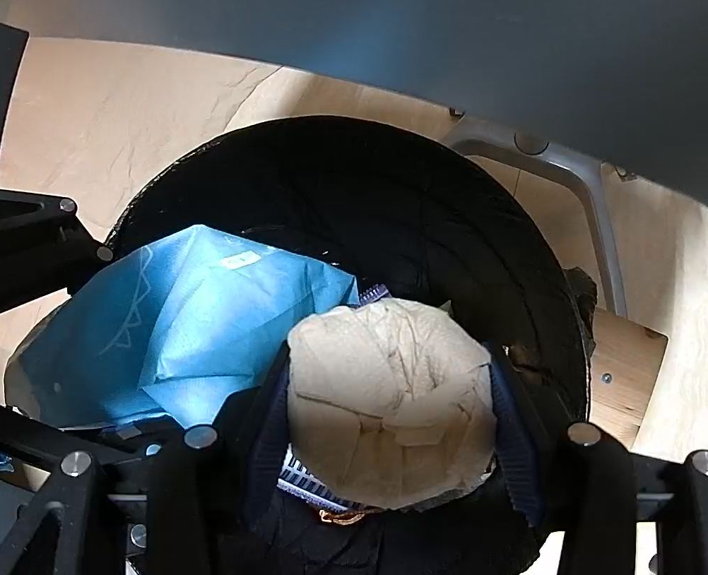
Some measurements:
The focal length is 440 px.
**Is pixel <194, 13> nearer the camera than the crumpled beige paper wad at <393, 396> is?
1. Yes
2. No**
1. Yes

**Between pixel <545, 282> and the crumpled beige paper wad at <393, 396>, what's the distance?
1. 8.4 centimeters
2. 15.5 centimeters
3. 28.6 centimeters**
1. 8.4 centimeters

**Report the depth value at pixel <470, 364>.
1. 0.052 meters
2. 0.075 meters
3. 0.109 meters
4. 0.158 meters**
3. 0.109 meters

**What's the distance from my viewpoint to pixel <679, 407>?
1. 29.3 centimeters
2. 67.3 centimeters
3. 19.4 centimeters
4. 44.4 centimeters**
2. 67.3 centimeters

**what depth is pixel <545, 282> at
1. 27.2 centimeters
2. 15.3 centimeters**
2. 15.3 centimeters

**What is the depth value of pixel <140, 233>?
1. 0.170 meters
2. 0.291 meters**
1. 0.170 meters

